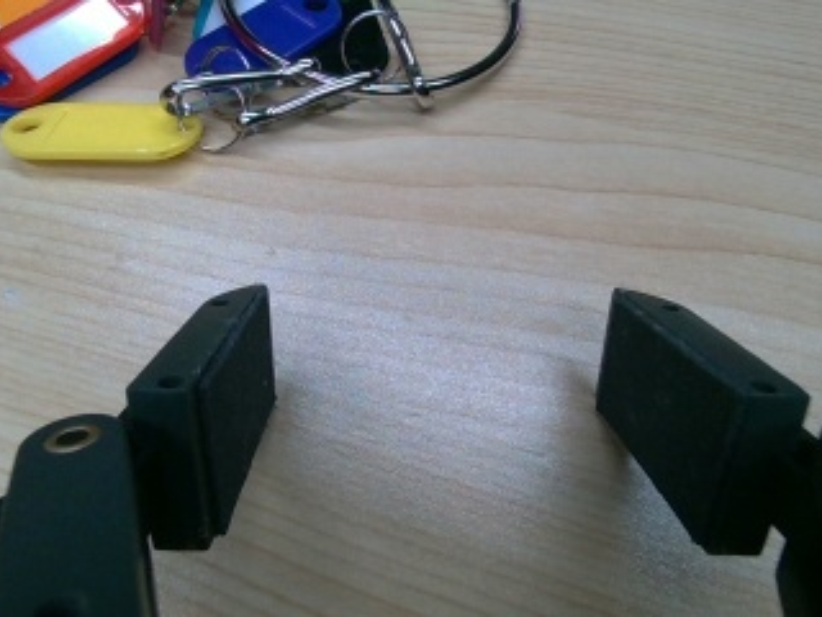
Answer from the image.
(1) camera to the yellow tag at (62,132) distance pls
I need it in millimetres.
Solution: 133 mm
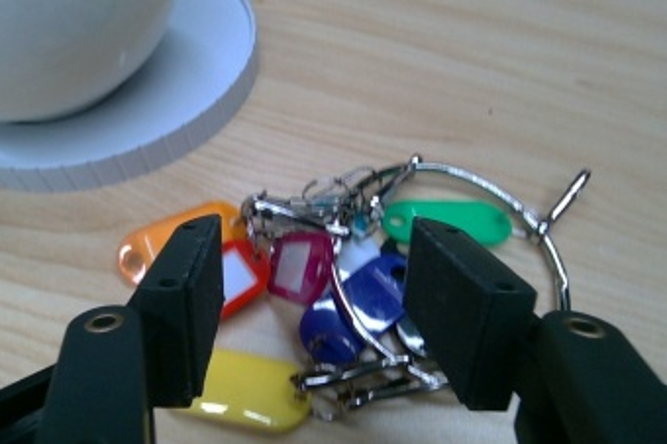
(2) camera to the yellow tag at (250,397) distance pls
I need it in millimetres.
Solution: 129 mm
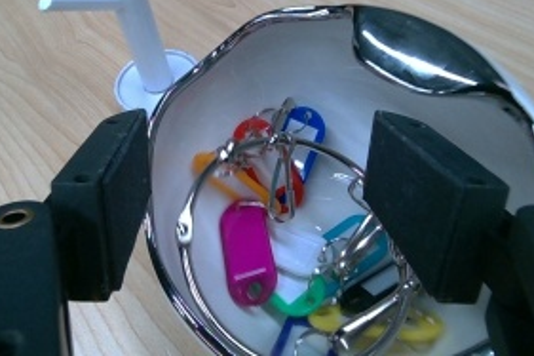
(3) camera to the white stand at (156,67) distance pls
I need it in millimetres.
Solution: 249 mm
